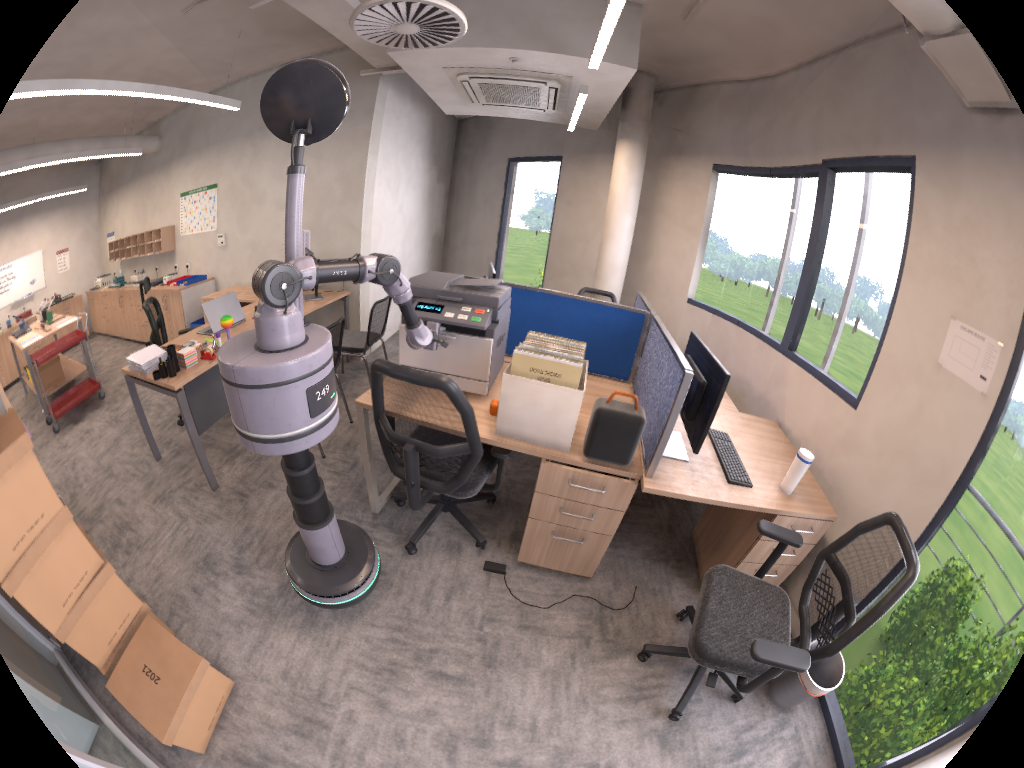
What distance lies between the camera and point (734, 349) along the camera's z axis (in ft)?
7.888

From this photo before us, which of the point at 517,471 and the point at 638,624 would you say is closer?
the point at 638,624

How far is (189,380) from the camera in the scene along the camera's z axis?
132.1 centimetres

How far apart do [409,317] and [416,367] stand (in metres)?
0.511

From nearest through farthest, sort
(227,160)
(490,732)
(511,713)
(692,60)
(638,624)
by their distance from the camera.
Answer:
(490,732), (511,713), (638,624), (692,60), (227,160)

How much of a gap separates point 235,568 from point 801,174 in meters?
4.181

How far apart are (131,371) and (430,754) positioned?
2.541 m

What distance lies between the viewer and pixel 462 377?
5.251 feet

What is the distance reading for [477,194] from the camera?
4980 millimetres

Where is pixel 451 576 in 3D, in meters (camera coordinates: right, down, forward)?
(-0.293, 0.931, 1.494)

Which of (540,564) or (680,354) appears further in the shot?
(540,564)

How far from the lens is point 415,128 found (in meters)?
3.344

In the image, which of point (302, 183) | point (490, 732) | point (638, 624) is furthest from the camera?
point (638, 624)

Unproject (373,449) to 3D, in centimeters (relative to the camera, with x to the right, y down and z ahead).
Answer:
(-95.9, 45.4, 225.7)

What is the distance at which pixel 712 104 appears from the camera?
2.074m

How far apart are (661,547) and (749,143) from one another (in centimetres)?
313.8

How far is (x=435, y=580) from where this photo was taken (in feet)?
4.781

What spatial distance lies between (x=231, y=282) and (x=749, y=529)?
5244 mm

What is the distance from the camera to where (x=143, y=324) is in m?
2.808

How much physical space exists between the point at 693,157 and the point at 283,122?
3.266 metres

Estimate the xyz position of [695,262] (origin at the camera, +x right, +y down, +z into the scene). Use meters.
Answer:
(1.657, -1.097, 2.720)

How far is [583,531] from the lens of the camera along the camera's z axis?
4.598 ft
